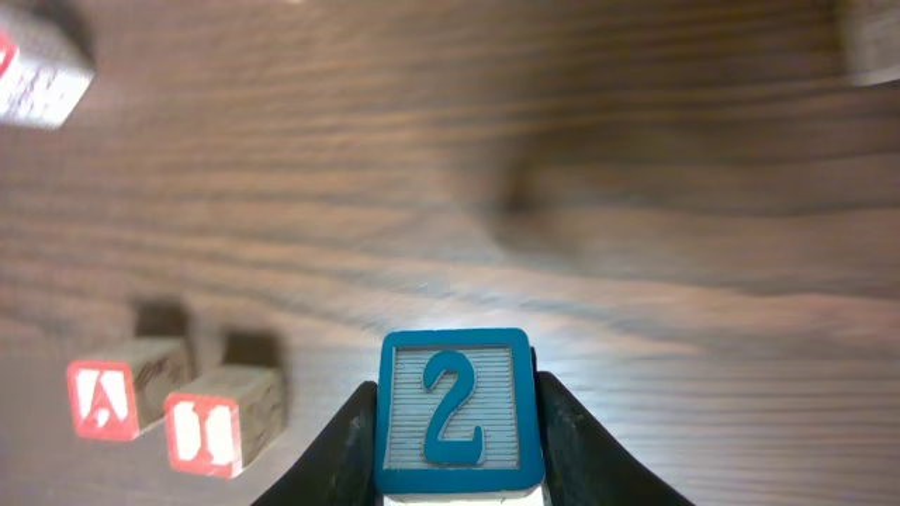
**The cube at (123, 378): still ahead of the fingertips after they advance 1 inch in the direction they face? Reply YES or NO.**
YES.

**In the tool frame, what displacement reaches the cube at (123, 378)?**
4.9 inches to the left, 1.8 inches down, 2.6 inches forward.

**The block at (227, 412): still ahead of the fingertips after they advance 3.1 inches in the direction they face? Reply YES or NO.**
NO.

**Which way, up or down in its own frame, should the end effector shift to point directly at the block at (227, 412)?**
Down.

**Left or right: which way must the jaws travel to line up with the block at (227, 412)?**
Left.

